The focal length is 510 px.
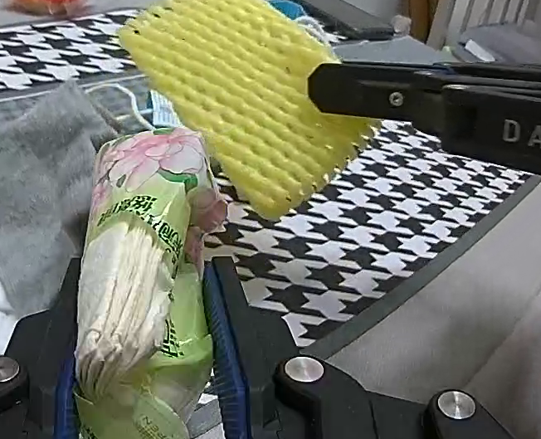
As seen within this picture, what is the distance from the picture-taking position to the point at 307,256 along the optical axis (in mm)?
244

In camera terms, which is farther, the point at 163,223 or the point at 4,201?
the point at 4,201

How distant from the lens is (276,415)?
8.1 cm

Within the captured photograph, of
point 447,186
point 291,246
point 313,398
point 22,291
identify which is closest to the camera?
point 313,398

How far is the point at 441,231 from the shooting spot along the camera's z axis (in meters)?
0.28

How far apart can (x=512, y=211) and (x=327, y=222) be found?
0.15 meters

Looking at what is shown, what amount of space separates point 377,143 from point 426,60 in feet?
0.77

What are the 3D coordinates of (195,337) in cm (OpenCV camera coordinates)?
(-1.4, 2.3, 9.8)

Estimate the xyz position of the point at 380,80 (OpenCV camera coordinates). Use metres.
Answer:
(0.040, -0.047, 0.173)

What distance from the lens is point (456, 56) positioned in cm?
149.2

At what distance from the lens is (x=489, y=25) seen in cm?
166.0

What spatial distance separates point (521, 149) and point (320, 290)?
12.6 cm

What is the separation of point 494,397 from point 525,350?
0.04m

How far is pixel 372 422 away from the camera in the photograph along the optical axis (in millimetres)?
76

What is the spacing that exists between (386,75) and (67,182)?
140 millimetres

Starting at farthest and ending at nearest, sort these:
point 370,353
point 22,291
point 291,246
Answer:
point 291,246 > point 370,353 > point 22,291

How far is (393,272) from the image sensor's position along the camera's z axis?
0.819 ft

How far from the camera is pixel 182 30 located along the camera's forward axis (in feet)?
0.69

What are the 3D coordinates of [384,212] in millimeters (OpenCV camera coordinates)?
(65, -3, 287)

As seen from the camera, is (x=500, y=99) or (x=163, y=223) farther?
(x=500, y=99)

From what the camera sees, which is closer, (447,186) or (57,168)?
(57,168)

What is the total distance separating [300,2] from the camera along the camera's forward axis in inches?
21.94
